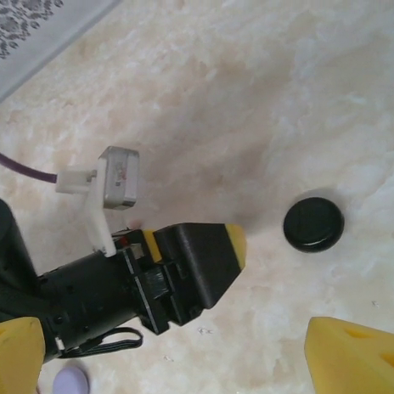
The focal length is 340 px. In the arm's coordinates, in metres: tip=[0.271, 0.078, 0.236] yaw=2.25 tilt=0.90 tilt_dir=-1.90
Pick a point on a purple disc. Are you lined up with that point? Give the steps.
Purple disc: pixel (70, 386)
Spot straight below the gripper: (325, 310)
Offset right in the image ≈ -0.284 m
Offset up in the image ≈ -0.089 m
Image right, in the arm's axes = (cos(yaw), sin(yaw)) = (cos(2.25), sin(2.25)) = (-0.628, 0.778)
Image up, in the arm's axes = (-sin(yaw), cos(yaw)) = (-0.778, -0.628)
Move = offset right × image right + offset up × image up = -0.284 × (-0.628, 0.778) + (-0.089) × (-0.778, -0.628) = (0.248, -0.165) m
New position = tip + move = (0.271, 0.078) + (0.248, -0.165) = (0.519, -0.087) m
Length of the move = √(0.248² + (-0.165)²) = 0.298 m
Lined up (within 0.02 m)? 0.298 ≥ 0.02, so no
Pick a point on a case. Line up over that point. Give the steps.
Case: pixel (313, 224)
Spot straight below the gripper: (325, 310)
Offset right in the image ≈ 0.003 m
Offset up in the image ≈ 0.069 m
Image right, in the arm's axes = (cos(yaw), sin(yaw)) = (cos(2.25), sin(2.25)) = (-0.628, 0.778)
Image up, in the arm's axes = (-sin(yaw), cos(yaw)) = (-0.778, -0.628)
Move = offset right × image right + offset up × image up = 0.003 × (-0.628, 0.778) + 0.069 × (-0.778, -0.628) = (-0.056, -0.041) m
New position = tip + move = (0.271, 0.078) + (-0.056, -0.041) = (0.215, 0.037) m
Length of the move = √((-0.056)² + (-0.041)²) = 0.069 m
Lined up before moving (within 0.02 m)? 0.069 ≥ 0.02, so no
